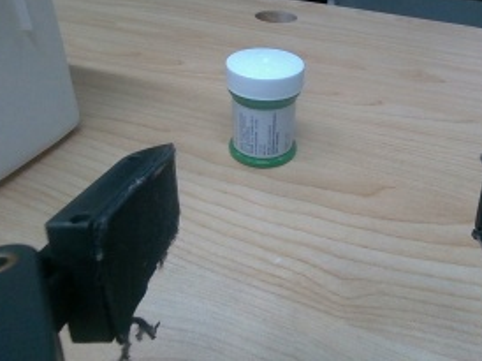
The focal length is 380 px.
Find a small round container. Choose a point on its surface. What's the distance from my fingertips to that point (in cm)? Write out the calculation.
Where the fingertips would meet: at (319, 171), depth ≈ 11.2 cm
Small round container: at (266, 71), depth ≈ 19.4 cm
Ahead = object depth - fingertip depth = 19.4 - 11.2 = 8.2 cm
Right of the fingertips ≈ -2.1 cm
Down from the fingertips ≈ -4.6 cm
Straight-line distance = √(ahead² + right² + down²) = √(8.2² + (-2.1)² + (-4.6)²) = 9.6 cm
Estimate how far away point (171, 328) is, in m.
0.136
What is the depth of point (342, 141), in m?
0.242
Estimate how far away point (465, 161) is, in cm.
23.5
